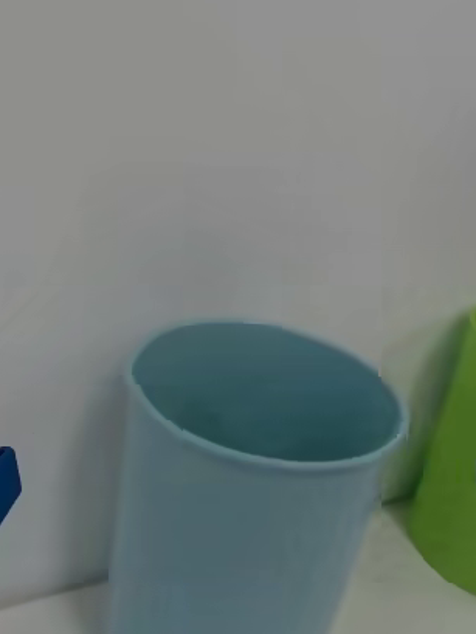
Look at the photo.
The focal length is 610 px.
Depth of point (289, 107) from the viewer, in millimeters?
402 mm.

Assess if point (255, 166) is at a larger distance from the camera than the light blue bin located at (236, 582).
yep

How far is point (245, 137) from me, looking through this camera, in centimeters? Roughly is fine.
Approximately 40 cm.

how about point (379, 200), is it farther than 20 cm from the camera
yep

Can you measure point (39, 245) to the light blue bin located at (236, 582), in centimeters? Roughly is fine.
They're about 22 cm apart.

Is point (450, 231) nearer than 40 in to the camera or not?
yep

